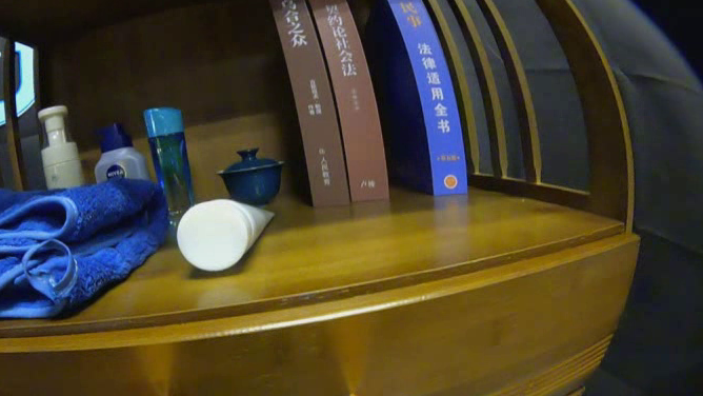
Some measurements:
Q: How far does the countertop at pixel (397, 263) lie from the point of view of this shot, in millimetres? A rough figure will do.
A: 160 millimetres
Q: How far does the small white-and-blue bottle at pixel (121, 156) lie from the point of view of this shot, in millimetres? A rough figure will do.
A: 318 millimetres
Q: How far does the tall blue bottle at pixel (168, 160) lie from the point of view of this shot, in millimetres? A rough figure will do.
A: 324 millimetres
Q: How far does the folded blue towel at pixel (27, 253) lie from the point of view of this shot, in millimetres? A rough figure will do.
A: 104 millimetres
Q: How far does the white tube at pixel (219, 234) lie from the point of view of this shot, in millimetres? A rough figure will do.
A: 160 millimetres
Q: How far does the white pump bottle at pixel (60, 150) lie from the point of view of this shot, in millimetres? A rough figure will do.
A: 273 millimetres
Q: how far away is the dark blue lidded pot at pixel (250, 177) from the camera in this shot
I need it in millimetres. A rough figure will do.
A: 358 millimetres
